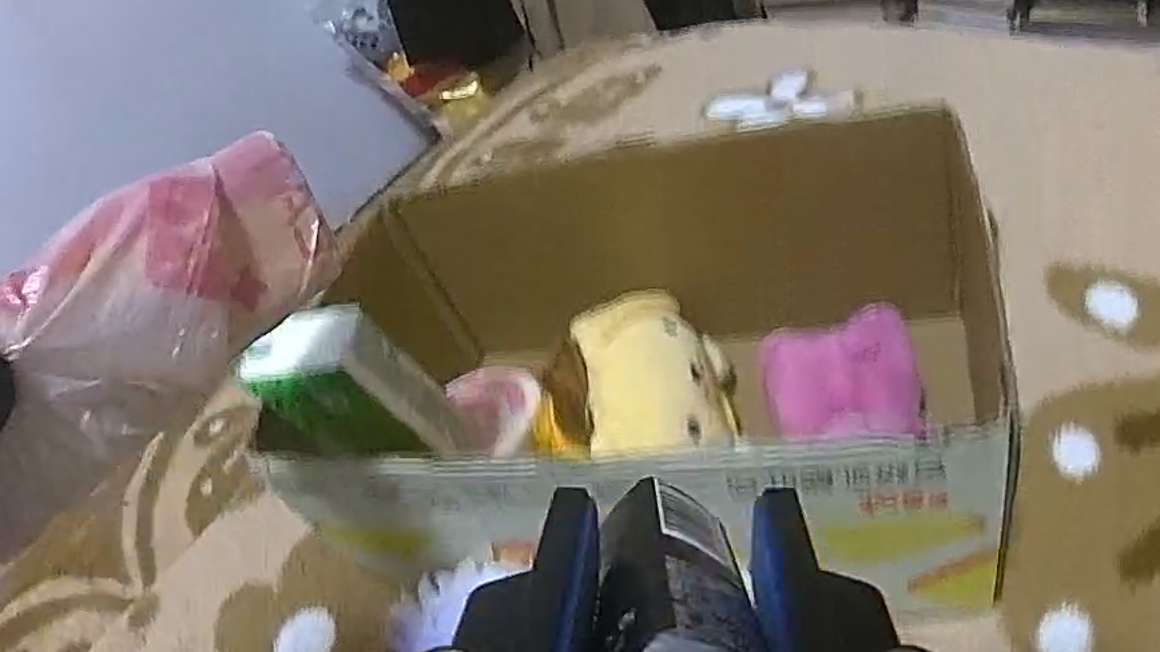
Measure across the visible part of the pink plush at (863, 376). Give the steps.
True span ≈ 5.7 cm
Opposite edges: (767, 399), (916, 364)
Apparent span = sqrt((916 - 767)^2 + (399 - 364)^2) = 153 px
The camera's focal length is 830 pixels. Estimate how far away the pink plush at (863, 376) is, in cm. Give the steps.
Distance = focal length * true span / apparent span = 830 * 5.7 / 153 = 30.9 cm
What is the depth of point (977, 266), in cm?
25.0
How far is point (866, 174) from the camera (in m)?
0.301
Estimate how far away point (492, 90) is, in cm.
129.6
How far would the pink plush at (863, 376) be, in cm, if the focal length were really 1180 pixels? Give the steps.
Distance = focal length * true span / apparent span = 1180 * 5.7 / 153 = 44.0 cm
